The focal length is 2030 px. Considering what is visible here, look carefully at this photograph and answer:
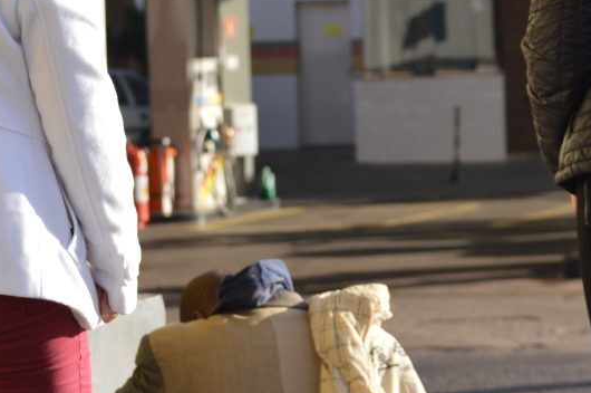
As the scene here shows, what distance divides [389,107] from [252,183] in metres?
7.57

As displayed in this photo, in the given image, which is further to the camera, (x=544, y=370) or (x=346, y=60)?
(x=346, y=60)

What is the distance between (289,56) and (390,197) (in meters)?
15.1

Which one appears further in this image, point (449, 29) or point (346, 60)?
point (346, 60)

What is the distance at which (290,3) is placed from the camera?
1577 inches

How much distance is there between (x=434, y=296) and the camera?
14.6 m

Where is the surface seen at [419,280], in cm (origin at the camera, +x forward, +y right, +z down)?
(1568, 96, 65)

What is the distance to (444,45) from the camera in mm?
32301

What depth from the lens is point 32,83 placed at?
11.0 ft

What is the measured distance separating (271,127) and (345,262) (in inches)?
931

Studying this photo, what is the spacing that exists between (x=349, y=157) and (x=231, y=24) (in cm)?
1150

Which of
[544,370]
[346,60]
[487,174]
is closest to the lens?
[544,370]

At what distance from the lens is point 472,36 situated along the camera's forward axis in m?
32.2

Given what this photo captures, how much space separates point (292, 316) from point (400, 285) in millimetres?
10305

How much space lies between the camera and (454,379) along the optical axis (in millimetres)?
10561

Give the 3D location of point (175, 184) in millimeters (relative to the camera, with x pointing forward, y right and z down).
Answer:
(22852, -1340, -130)

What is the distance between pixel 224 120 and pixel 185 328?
739 inches

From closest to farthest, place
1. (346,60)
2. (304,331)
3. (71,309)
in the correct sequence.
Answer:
(71,309)
(304,331)
(346,60)

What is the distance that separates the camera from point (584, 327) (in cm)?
1275

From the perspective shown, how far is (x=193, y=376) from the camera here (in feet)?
16.9

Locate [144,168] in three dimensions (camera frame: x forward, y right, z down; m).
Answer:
(21.84, -1.61, -0.30)

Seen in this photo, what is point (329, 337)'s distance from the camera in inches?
199
